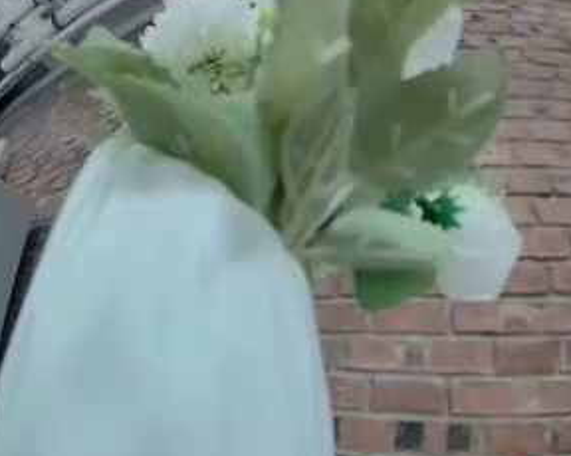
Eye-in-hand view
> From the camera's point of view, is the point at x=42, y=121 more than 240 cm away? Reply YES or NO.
NO
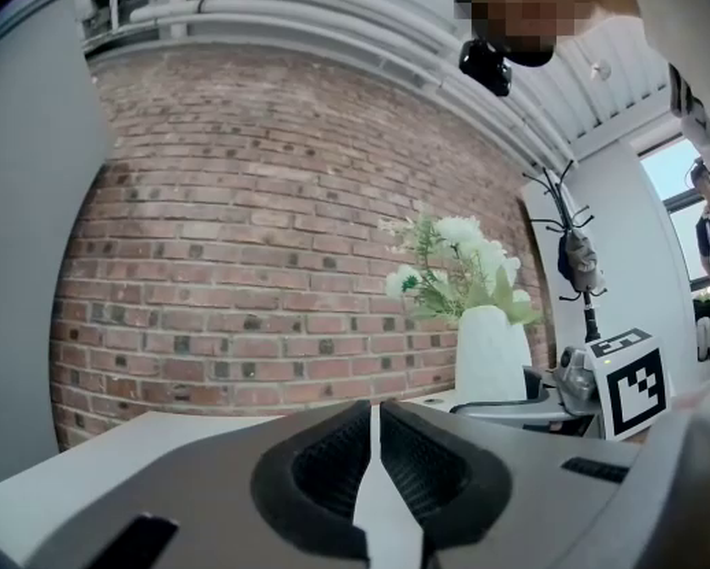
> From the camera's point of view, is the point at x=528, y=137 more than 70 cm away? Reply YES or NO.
YES
